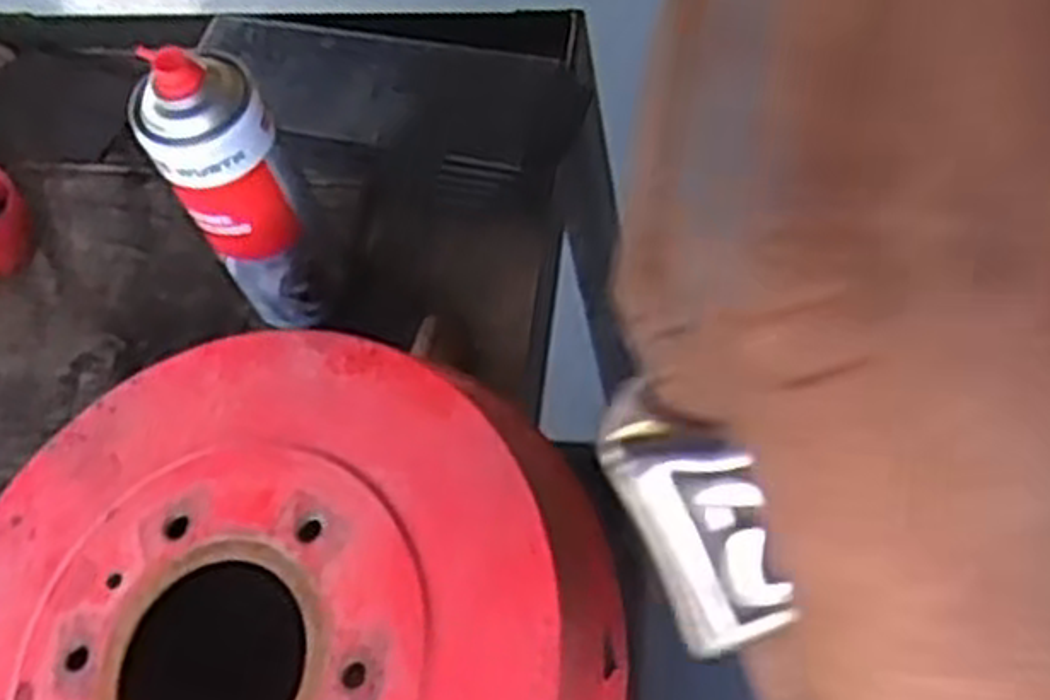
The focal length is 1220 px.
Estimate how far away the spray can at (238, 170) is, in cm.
68.8
